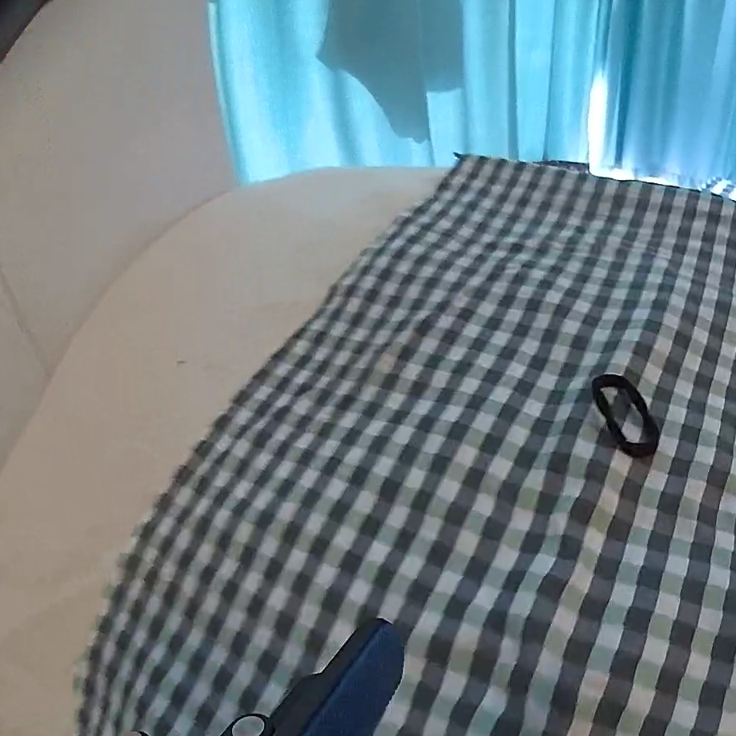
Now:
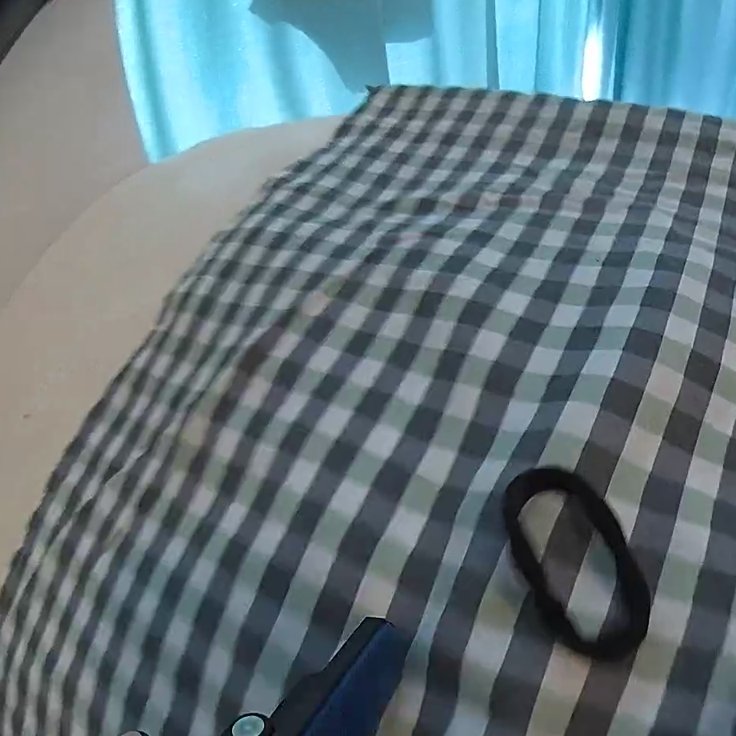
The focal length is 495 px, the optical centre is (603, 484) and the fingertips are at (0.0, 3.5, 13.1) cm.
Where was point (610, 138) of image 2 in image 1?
[629, 208]
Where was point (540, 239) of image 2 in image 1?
[591, 273]
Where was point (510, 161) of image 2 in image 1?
[566, 221]
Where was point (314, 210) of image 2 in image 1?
[438, 243]
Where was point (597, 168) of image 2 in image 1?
[621, 228]
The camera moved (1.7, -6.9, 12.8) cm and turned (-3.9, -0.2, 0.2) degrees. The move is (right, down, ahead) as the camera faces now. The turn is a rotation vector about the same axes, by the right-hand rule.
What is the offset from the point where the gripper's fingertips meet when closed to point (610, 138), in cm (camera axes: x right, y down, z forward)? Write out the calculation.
Match in image 1: (629, 208)
Lens distortion: too large to triangulate
Estimated depth ≈ 20.2 cm
Right of the camera ≈ 0.3 cm
Down from the camera ≈ -17.2 cm
From the fingertips = (right, down, depth) − fingertips = (0.3, -17.2, 20.2) − (0.0, 3.5, 13.1) = (0.3, -20.7, 7.1) cm
Would closing now pinch that exact spot? no
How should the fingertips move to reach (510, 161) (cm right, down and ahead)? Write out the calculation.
Match in image 1: (566, 221)
Lens distortion: too large to triangulate
Estimated depth ≈ 20.3 cm
Right of the camera ≈ -4.6 cm
Down from the camera ≈ -16.0 cm
From the fingertips = (right, down, depth) − fingertips = (-4.6, -16.0, 20.3) − (0.0, 3.5, 13.1) = (-4.6, -19.5, 7.2) cm
Would closing now pinch that exact spot? no
